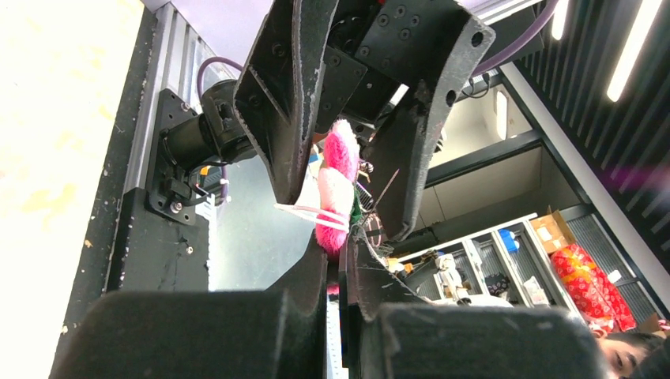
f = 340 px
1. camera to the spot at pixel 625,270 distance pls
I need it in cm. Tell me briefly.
317.2 cm from the camera.
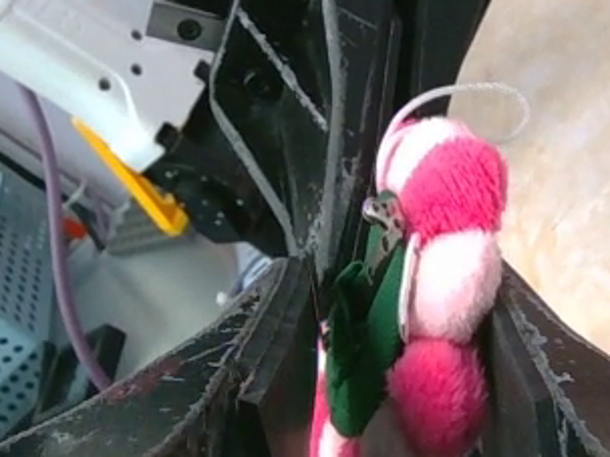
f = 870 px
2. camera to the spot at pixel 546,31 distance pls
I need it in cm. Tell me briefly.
56.0 cm from the camera.
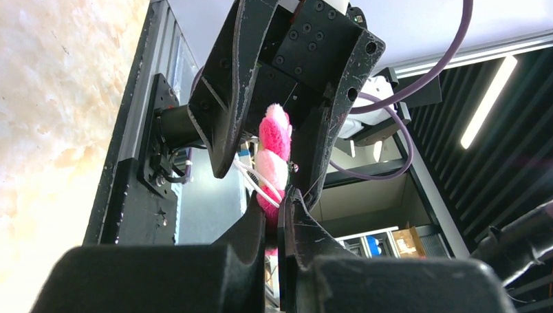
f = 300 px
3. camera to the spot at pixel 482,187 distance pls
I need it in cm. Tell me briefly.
342.4 cm from the camera.
